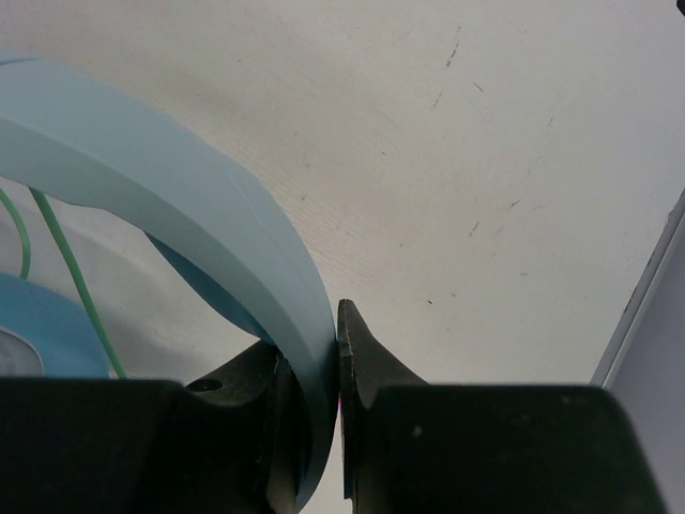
### So which is further, the spot at pixel (163, 328) or the spot at pixel (164, 210)?
spot at pixel (163, 328)

### Is the headband @ (203, 205) further away from the camera than the spot at pixel (469, 122)? True or false?
false

### When you look at this picture and think about how far things are from the camera, which would you say is nearer, the spot at pixel (103, 164) or the spot at pixel (607, 366)?
spot at pixel (103, 164)

### Camera-to-spot at pixel (373, 311) range (cm)?
31.4

### What's the depth to the spot at pixel (495, 317) (cm)?
34.9

### how far the headband @ (203, 205) from the spot at pixel (469, 122)
Answer in cm.
29.7

